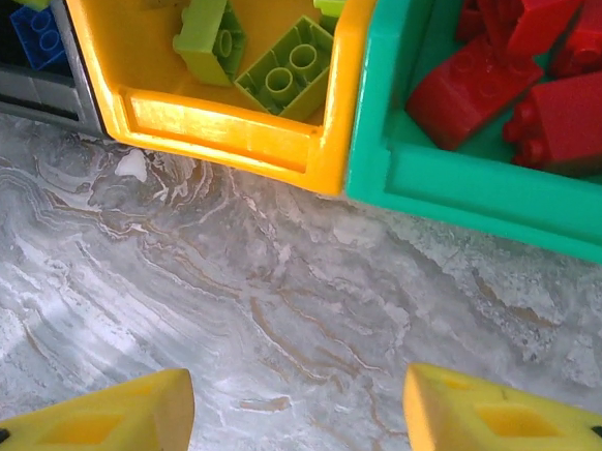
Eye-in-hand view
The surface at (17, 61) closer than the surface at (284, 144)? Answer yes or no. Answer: No.
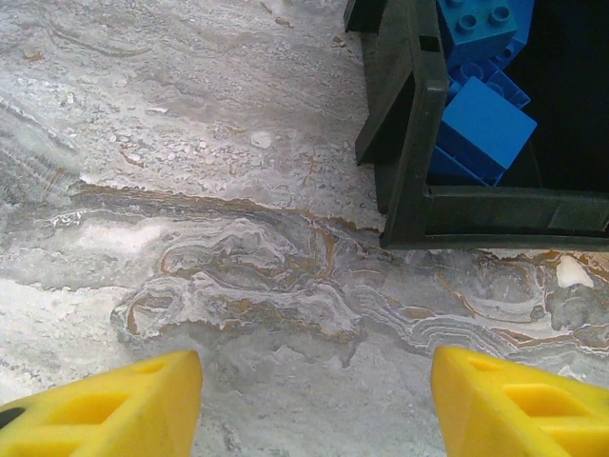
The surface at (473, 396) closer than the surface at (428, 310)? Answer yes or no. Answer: Yes.
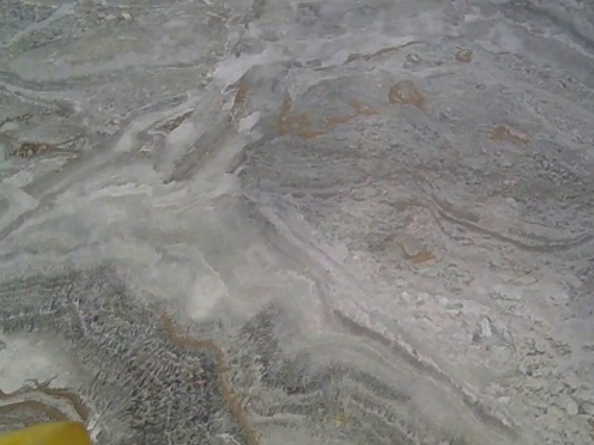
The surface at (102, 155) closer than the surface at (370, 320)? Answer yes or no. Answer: No.
